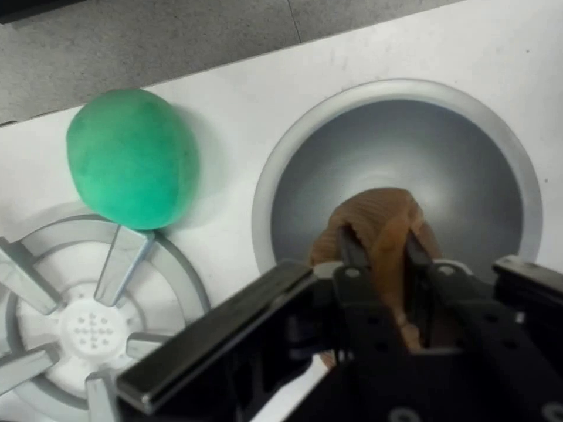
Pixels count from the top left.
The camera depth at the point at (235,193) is 24.7 cm.
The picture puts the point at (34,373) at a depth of 25.9 cm.
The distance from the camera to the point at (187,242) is 25.3 cm.
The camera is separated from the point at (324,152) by 24.1 cm.
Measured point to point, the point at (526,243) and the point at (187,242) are 19.4 cm apart.
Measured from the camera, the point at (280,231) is 24.8 cm away.
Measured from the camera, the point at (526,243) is 23.7 cm away.
